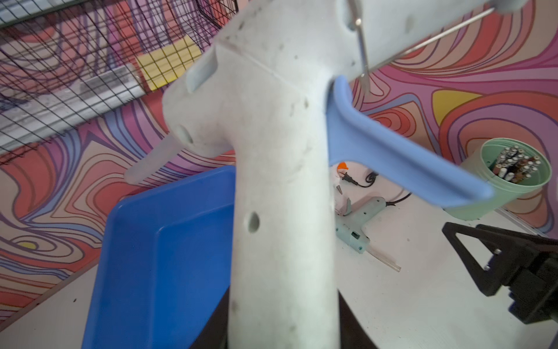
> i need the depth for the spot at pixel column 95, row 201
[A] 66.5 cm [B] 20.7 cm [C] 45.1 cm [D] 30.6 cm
C
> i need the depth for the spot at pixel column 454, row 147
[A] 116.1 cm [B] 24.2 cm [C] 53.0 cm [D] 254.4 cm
C
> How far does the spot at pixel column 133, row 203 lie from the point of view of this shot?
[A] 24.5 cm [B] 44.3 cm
B
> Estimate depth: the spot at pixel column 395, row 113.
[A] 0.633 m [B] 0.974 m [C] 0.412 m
A
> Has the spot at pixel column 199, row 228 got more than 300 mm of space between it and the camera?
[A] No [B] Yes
B
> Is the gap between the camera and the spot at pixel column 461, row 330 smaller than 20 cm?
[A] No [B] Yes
A
